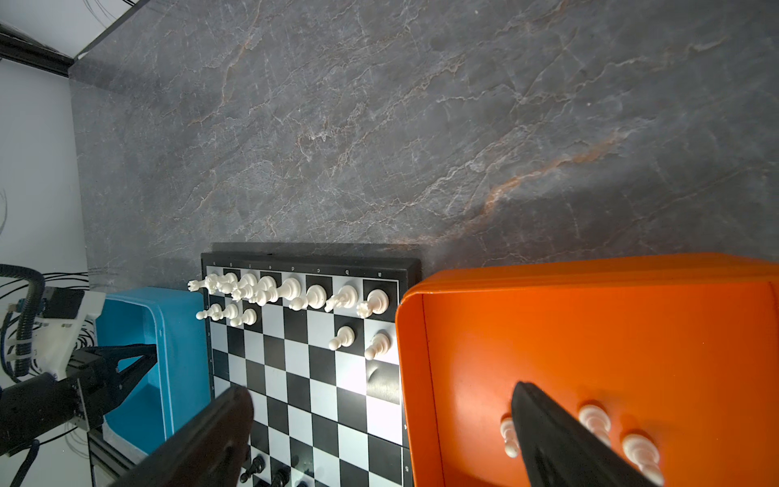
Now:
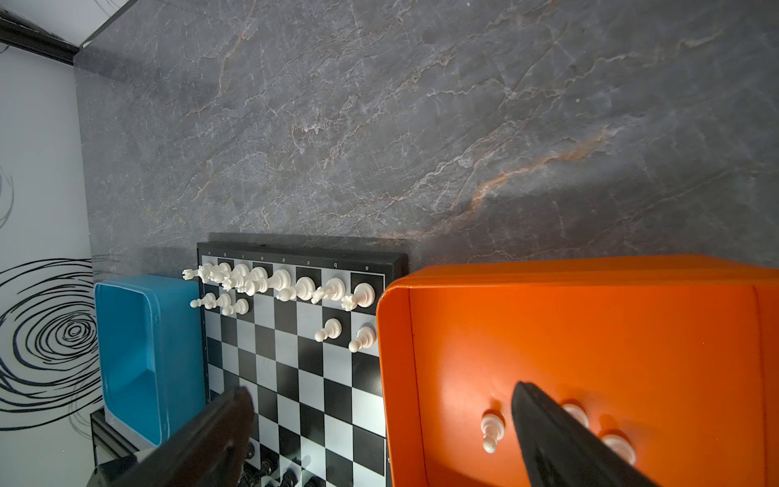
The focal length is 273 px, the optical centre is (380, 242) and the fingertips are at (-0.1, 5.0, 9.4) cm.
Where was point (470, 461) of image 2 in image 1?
[490, 466]
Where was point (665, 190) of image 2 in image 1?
[679, 190]
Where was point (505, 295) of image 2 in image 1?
[521, 298]
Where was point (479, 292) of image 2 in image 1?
[495, 295]
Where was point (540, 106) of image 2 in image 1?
[551, 110]
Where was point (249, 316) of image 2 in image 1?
[257, 326]
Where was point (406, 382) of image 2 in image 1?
[423, 388]
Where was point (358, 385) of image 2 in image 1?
[373, 393]
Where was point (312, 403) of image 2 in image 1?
[325, 413]
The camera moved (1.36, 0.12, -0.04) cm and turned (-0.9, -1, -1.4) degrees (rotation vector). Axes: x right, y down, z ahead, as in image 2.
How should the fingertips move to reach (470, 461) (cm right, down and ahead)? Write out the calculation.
In image 1: (490, 466)
Lens distortion: small
With the camera's turn undone = (490, 466) rotated by (0.9, 1, 1.4) degrees = (489, 463)
Shift in x = 489 - 470 = 19 px
Pixels from centre = 489 - 380 = 109 px
Depth = (focal length * move right - pixels from centre * move ahead) / shift = (273 * 1.36 - 109 * (-0.04)) / 19 = (371.28 - (-4.36)) / 19 = 375.64 / 19 = 19.8 cm
Right of the camera: about 6.5 cm
Down from the camera: about 15.0 cm
From the fingertips = (right, down, depth) - fingertips = (6.5, 15.0, 19.8) - (-0.1, 5.0, 9.4) = (6.6, 10.0, 10.4) cm
Between the fingers? no
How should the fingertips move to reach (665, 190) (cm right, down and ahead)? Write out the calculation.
In image 1: (679, 190)
Lens distortion: small
With the camera's turn undone = (679, 190) rotated by (0.9, 1, 1.4) degrees = (692, 192)
Shift in x = 692 - 665 = 27 px
Pixels from centre = 692 - 380 = 312 px
Depth = (focal length * move right - pixels from centre * move ahead) / shift = (273 * 1.36 - 312 * (-0.04)) / 27 = (371.28 - (-12.48)) / 27 = 383.76 / 27 = 14.2 cm
Right of the camera = (x - centre x) * depth / focal length = (665 - 380) * 14.2 / 273 = 14.8 cm
Down from the camera = (y - centre y) * depth / focal length = (190 - 242) * 14.2 / 273 = -2.7 cm
From the fingertips = (right, down, depth) - fingertips = (14.8, -2.7, 14.2) - (-0.1, 5.0, 9.4) = (14.9, -7.7, 4.8) cm
Between the fingers? no
